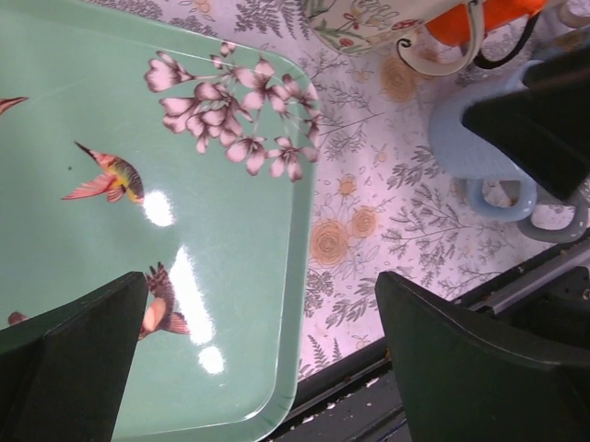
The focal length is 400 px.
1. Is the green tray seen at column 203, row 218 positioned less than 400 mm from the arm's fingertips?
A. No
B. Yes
B
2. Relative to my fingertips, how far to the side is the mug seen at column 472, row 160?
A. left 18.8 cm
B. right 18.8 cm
B
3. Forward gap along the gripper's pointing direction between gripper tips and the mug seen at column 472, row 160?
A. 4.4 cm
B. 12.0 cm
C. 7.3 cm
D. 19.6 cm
D
